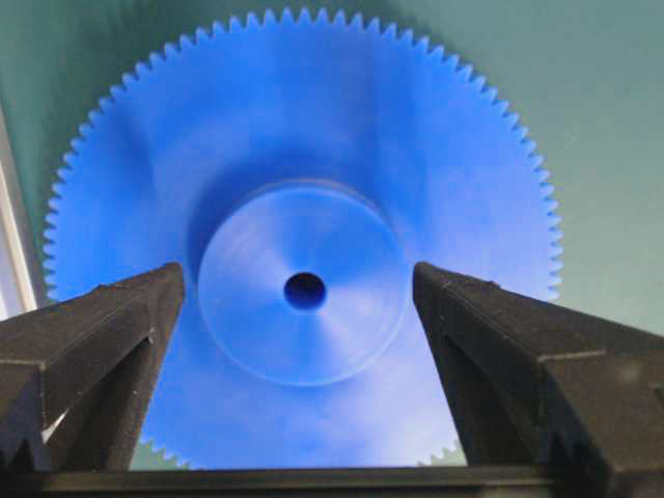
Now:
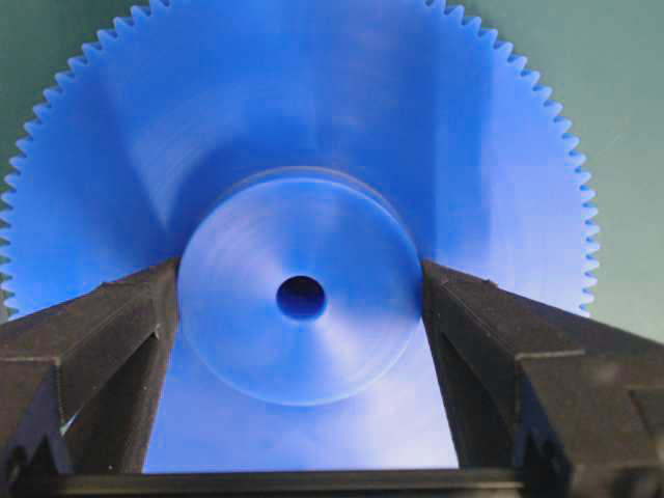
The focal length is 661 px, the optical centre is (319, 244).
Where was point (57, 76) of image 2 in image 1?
[90, 113]
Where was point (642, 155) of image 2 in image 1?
[595, 155]
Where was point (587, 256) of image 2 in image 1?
[552, 244]
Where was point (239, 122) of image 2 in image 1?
[244, 145]
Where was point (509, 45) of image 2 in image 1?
[470, 67]
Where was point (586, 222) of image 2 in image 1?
[548, 214]
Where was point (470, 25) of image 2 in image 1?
[434, 52]
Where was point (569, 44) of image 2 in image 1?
[523, 63]
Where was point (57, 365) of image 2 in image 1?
on the gripper
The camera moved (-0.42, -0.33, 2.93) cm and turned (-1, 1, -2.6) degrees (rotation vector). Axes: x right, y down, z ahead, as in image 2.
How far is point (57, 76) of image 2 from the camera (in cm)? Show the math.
Same point in image 1: (90, 113)
Lens distortion: small
Without the rotation = (90, 113) rotated by (1, -1, 2.6) degrees = (83, 89)
Shift in x = 83 - 57 = 26 px
Pixels from centre = 83 - 319 = -236 px
Depth = (focal length * move right - pixels from centre * move ahead) / shift = (661 * (-0.42) - (-236) * 2.93) / 26 = (-277.62 - (-691.48)) / 26 = 413.86 / 26 = 15.9 cm
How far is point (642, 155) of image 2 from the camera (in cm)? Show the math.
Same point in image 1: (595, 155)
Lens distortion: small
Without the rotation = (595, 155) rotated by (1, -1, 2.6) degrees = (586, 156)
Shift in x = 586 - 642 = -56 px
Pixels from centre = 586 - 319 = 267 px
Depth = (focal length * move right - pixels from centre * move ahead) / shift = (661 * (-0.42) - 267 * 2.93) / (-56) = (-277.62 - 782.31) / (-56) = -1059.93 / (-56) = 18.9 cm
